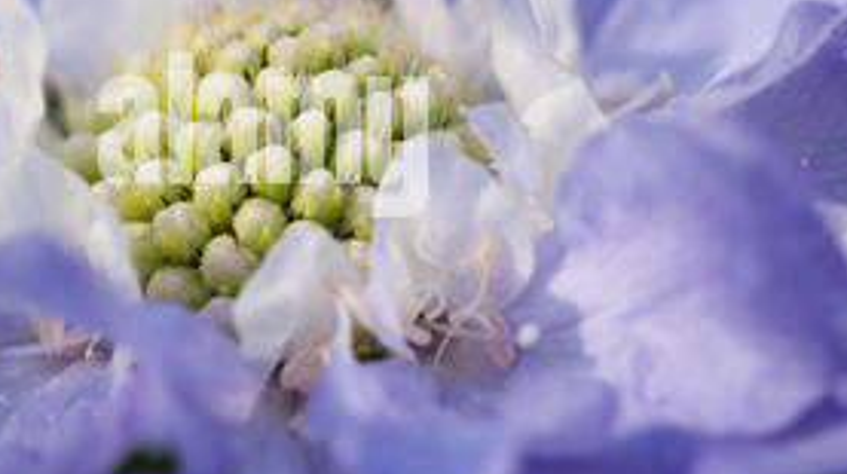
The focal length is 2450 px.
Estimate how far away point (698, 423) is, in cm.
9.8
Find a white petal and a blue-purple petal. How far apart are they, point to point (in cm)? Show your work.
White petal: pixel (451, 240), depth ≈ 10.7 cm
Blue-purple petal: pixel (704, 276), depth ≈ 9.7 cm
Difference in the image plane ≈ 0.9 cm
Depth difference = 10.7 - 9.7 = 1.0 cm
Total distance = √(difference in the image plane² + depth difference²) = √(0.9² + 1.0²) = 1.3 cm
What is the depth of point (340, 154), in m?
0.12
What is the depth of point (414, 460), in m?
0.10
